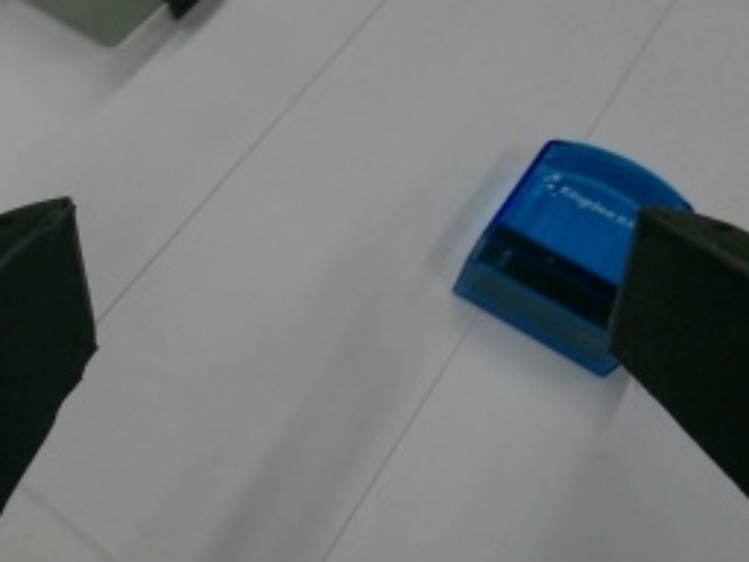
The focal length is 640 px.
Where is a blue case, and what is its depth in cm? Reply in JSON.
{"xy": [571, 256], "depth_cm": 17.5}
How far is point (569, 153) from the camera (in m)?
0.191
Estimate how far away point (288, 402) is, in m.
0.181
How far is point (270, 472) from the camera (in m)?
0.173
